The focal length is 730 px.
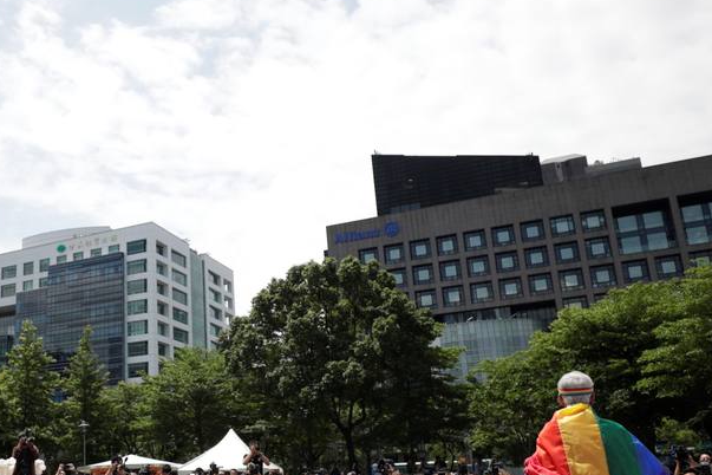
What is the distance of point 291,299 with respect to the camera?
33.6m

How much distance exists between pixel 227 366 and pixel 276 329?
2.99 meters

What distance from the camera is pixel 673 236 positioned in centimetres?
7164

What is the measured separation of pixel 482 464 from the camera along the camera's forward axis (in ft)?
129

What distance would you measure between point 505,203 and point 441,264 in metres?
8.33

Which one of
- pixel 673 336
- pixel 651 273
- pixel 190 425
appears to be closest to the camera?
pixel 673 336

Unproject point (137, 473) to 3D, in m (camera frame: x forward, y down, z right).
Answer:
(23.89, 8.21, -7.55)

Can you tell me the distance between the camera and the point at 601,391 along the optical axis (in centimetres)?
3420

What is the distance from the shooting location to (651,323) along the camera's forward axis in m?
36.2

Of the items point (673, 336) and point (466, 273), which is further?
point (466, 273)

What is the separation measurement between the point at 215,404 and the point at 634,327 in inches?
861

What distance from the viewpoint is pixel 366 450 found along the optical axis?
32.2 meters

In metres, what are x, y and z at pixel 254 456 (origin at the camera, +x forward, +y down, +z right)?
(19.87, 6.14, -2.84)

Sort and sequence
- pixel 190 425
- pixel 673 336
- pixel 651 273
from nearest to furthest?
1. pixel 673 336
2. pixel 190 425
3. pixel 651 273

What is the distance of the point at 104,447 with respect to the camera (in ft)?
138

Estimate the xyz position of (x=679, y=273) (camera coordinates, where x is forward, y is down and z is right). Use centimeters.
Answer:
(7069, 355, 2697)

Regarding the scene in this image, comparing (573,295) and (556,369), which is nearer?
(556,369)

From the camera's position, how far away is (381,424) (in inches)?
1260

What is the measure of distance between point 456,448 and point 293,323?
55.5 feet

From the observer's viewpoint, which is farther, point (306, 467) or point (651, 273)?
point (651, 273)

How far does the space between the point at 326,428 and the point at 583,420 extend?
29262mm

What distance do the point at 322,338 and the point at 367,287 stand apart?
3.21 metres

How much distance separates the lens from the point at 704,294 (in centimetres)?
3273
